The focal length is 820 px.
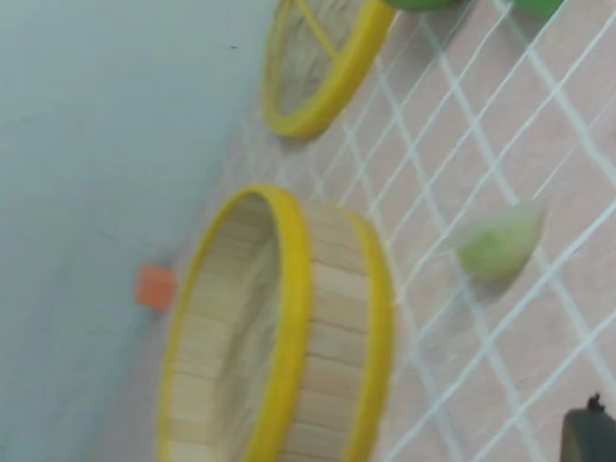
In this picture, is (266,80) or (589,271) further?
(266,80)

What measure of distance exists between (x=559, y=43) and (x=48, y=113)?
57.3 cm

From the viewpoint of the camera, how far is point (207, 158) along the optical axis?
2.886 ft

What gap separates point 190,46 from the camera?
807mm

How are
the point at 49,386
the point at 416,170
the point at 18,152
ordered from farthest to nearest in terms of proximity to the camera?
the point at 49,386 > the point at 18,152 > the point at 416,170

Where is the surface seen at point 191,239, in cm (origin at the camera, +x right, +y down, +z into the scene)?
(-12.6, 0.9, 89.8)

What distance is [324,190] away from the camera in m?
0.599

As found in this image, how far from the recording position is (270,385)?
1.389 feet

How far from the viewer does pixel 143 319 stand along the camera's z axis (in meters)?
0.986

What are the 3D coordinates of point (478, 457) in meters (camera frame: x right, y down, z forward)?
(0.077, 0.103, 0.361)

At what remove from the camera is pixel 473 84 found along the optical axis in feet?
1.471

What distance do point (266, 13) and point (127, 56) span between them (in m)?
0.138

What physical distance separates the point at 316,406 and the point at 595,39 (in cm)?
22.9

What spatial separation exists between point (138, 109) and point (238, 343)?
0.330 metres

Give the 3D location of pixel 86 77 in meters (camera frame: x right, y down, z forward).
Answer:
(-0.211, -0.147, 0.807)

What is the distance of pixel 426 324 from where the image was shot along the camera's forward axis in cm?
42.7

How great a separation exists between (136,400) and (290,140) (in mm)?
417

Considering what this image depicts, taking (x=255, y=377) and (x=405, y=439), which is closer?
(x=405, y=439)

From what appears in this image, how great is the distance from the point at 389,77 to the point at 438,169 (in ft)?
0.377

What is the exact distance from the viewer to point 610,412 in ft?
0.977

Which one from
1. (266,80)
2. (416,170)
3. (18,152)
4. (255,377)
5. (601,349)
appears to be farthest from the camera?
(18,152)

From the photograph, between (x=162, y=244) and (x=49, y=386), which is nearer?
(x=162, y=244)

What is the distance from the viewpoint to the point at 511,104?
41.1cm
